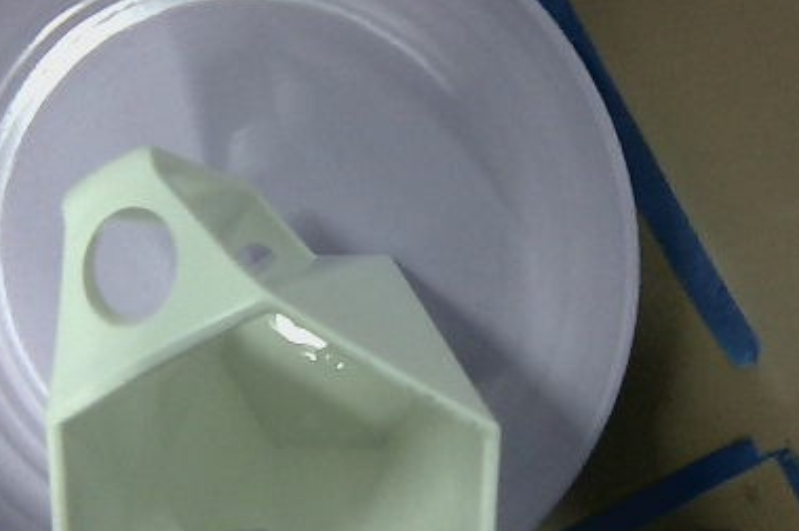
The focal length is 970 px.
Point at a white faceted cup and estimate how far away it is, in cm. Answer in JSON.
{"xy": [346, 489], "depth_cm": 25.2}
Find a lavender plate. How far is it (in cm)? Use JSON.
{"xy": [367, 87], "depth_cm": 25.6}
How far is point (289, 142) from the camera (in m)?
0.26
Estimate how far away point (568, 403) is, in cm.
25.7
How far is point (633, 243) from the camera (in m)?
0.24
